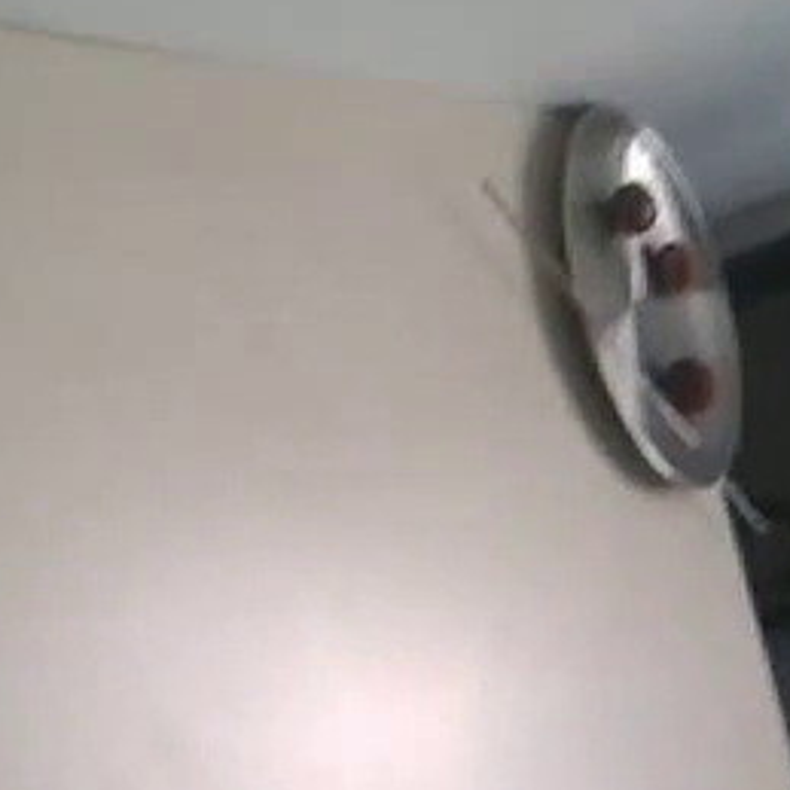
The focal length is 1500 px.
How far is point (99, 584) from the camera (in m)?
0.424
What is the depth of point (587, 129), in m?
0.757
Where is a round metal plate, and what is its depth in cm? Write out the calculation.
Pixel: (648, 297)
Edges: (602, 108), (697, 487)
Apparent span = √((697 - 602)² + (487 - 108)²) = 391 px
Actual span ≈ 20.2 cm
Distance = focal length × actual span / apparent span = 1500 × 20.2 / 391 = 77.5 cm
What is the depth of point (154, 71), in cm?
49.4
